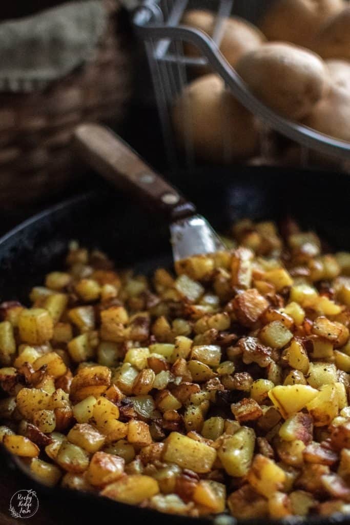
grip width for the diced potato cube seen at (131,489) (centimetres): 1.5
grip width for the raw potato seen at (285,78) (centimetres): 6.8
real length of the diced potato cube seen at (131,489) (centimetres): 2.9
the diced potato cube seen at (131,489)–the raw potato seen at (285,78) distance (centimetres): 34.4
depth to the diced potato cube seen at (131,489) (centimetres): 45.8
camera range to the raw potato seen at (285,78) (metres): 0.676
